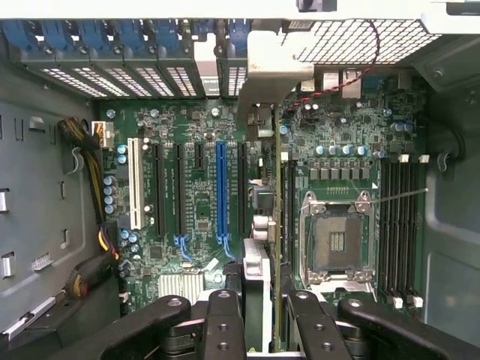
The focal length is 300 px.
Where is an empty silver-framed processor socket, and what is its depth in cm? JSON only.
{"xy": [337, 240], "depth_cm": 29.9}
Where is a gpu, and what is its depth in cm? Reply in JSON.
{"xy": [270, 247], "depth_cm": 13.6}
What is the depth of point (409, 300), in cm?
28.9
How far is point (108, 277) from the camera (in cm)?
25.9
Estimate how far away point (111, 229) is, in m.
0.28
